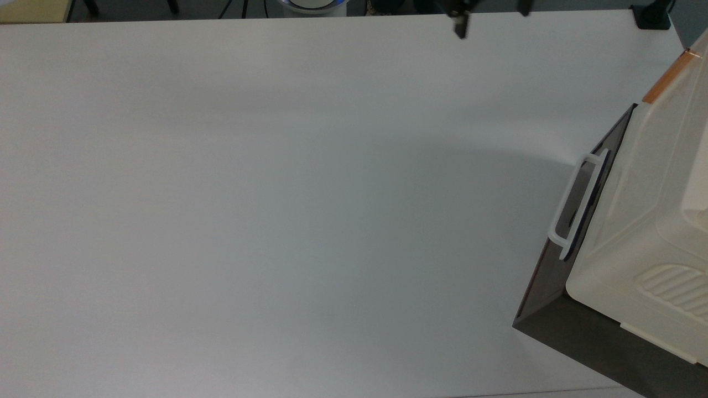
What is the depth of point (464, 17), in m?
0.606
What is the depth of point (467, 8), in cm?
58.9
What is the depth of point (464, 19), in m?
0.608
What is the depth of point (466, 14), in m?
0.596
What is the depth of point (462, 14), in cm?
59.4
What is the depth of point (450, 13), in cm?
58.5
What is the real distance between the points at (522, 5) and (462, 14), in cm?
10.4
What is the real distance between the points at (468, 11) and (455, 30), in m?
0.034
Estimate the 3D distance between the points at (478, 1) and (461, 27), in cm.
4.0
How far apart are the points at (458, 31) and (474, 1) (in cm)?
4.4
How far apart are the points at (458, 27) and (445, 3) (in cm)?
4.0
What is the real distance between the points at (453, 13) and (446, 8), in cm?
1.2
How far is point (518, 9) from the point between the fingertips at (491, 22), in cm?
4.3
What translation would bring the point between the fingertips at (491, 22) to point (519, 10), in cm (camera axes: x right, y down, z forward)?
3.9, -1.9, 0.5
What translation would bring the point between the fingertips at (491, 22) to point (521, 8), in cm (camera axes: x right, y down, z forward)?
3.9, -2.0, 0.0
